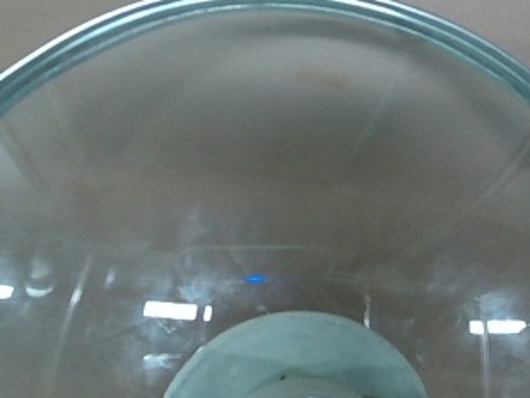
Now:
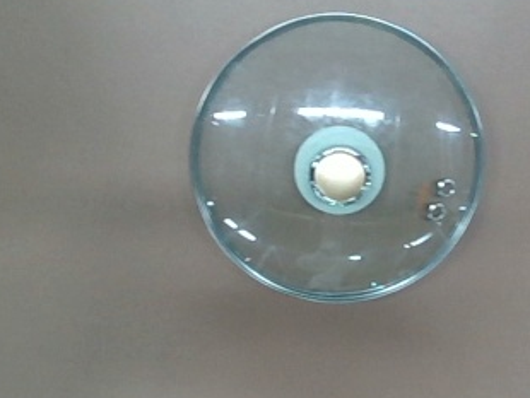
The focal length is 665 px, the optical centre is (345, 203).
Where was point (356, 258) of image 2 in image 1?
out of view
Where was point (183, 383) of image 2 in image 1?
out of view
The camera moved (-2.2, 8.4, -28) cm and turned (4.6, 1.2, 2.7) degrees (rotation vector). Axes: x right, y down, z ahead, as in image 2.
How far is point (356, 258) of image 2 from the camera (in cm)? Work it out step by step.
In image 1: out of view, so can't triangulate
Estimated depth ≈ 56.2 cm
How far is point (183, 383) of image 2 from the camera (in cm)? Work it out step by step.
In image 1: out of view, so can't triangulate
Estimated depth ≈ 58.4 cm
